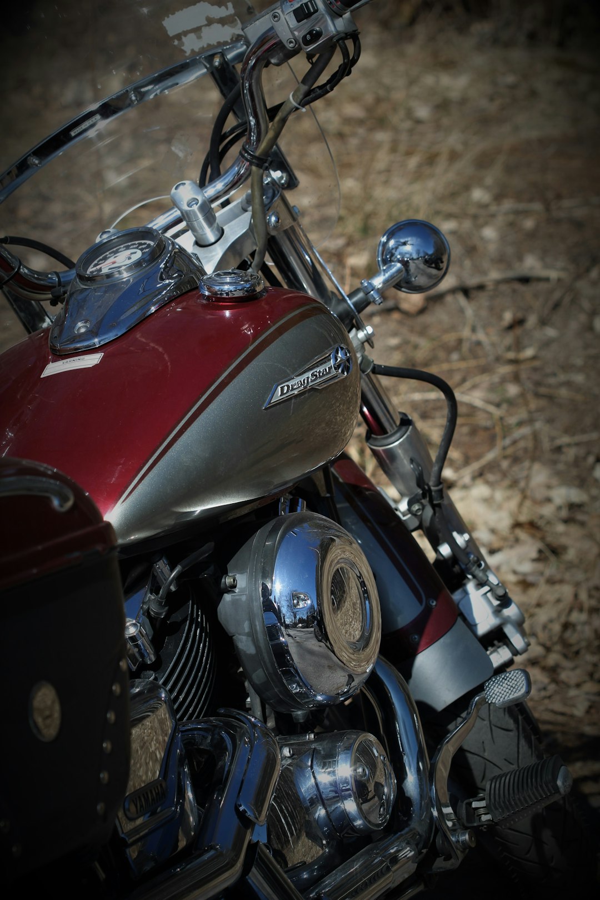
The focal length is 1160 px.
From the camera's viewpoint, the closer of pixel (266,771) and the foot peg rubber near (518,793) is pixel (266,771).
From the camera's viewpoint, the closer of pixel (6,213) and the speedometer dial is the speedometer dial.
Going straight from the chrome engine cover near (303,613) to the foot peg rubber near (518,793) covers 35.2 centimetres.
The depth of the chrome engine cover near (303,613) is 109.4 centimetres.
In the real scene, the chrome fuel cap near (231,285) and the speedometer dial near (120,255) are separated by 13.2 centimetres, point to point.
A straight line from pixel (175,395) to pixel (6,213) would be 48.5 centimetres long.
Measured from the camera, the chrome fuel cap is 114.8 centimetres away.
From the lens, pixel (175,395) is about 106.6 centimetres away.
